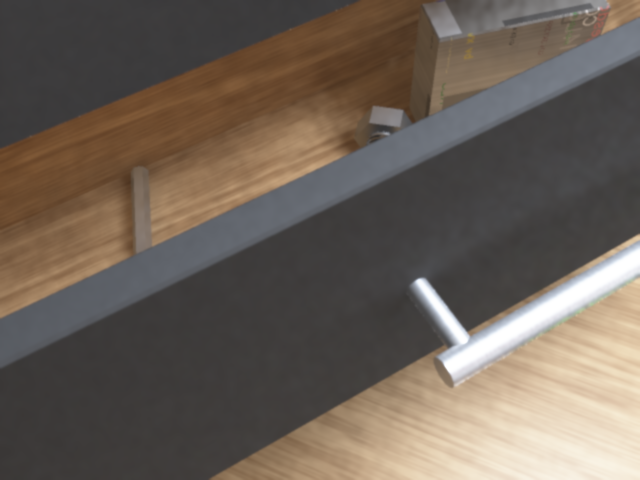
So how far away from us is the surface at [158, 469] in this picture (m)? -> 0.250 m
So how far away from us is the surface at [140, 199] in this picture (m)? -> 0.347 m
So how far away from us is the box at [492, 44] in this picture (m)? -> 0.323 m
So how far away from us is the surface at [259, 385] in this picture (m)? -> 0.241 m
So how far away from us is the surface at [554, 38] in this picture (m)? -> 0.330 m
